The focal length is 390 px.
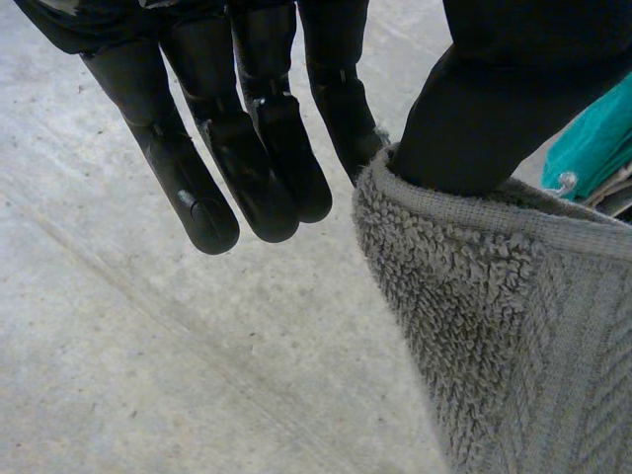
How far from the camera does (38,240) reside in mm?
685

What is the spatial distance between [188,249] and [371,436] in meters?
0.478

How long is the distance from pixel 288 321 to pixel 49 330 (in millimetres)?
395

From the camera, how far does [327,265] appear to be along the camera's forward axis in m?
0.807

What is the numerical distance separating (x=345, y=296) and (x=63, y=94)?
2.488 feet

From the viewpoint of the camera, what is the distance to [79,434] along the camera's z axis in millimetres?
567

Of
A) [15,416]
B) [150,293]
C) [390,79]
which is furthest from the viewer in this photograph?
[390,79]

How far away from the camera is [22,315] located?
62.3 cm

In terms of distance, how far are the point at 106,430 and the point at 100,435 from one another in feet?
0.033

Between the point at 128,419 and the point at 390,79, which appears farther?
the point at 390,79

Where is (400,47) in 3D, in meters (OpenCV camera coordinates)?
(0.249, -0.574, 1.149)

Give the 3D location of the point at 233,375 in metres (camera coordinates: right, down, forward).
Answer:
(-0.142, 0.231, 0.659)

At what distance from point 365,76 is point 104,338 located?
2.982ft

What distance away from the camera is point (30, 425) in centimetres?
55.8

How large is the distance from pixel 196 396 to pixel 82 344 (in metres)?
0.203

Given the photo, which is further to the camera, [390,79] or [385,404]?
[390,79]

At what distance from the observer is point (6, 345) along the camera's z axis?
1.962 feet

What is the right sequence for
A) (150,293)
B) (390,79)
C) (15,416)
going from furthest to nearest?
1. (390,79)
2. (150,293)
3. (15,416)

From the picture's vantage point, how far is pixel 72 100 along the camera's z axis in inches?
33.34

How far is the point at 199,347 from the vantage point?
2.194ft

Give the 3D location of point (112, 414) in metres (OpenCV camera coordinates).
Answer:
(-0.314, 0.267, 0.589)

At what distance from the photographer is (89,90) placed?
870mm

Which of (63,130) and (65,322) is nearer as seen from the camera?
(65,322)
